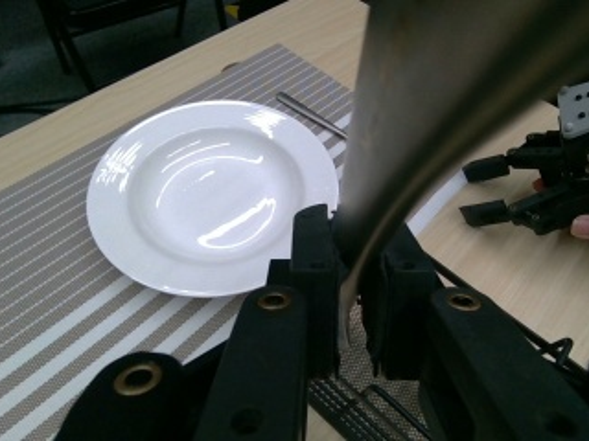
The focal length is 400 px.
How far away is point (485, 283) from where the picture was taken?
1.122 ft

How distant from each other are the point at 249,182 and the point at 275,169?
0.03 meters

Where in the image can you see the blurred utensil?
(420,101)

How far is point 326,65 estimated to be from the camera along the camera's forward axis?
0.50m

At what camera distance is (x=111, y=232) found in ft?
1.04

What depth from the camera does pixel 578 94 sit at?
288mm

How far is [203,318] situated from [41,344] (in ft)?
0.38

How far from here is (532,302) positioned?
0.33 meters

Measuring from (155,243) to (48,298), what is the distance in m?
0.09

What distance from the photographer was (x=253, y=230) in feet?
1.16

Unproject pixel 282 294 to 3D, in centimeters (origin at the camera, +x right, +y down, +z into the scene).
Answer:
(-0.2, 1.4, 7.3)

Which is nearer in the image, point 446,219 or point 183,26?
point 446,219

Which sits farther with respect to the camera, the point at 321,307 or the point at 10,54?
the point at 10,54

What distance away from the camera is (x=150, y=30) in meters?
1.51

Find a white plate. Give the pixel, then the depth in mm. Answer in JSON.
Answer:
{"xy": [207, 193], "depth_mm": 372}

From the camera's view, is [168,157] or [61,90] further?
[61,90]

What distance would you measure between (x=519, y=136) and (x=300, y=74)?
0.882ft

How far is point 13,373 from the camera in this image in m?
0.29

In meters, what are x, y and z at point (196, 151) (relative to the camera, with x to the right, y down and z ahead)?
(-0.095, -0.067, 0.392)
